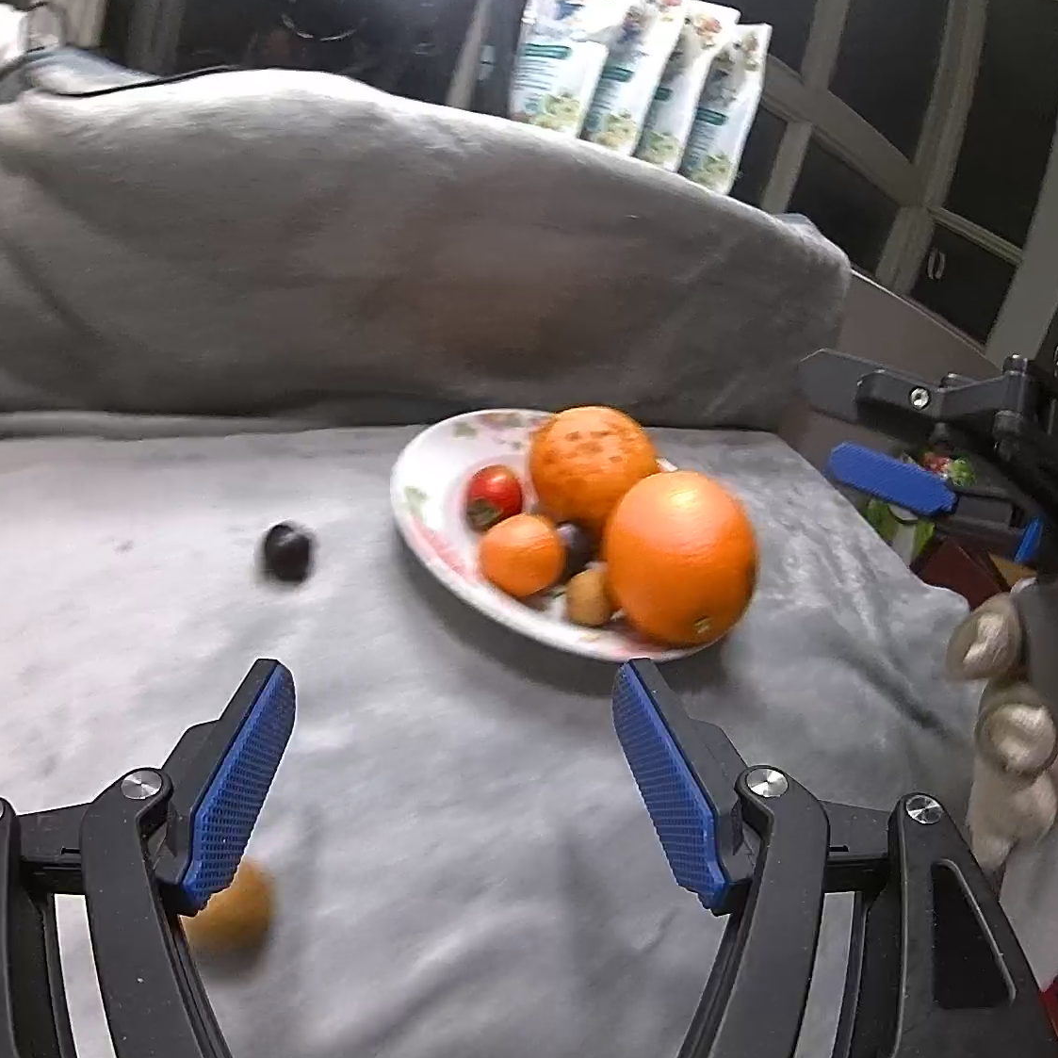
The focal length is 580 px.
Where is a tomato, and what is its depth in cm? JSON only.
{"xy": [494, 492], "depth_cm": 27.8}
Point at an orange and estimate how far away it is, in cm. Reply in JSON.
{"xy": [677, 543], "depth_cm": 20.2}
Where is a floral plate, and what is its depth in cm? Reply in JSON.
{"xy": [431, 471], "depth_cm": 28.6}
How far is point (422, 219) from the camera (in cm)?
27.2
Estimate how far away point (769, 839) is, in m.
0.060
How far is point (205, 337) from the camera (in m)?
0.278
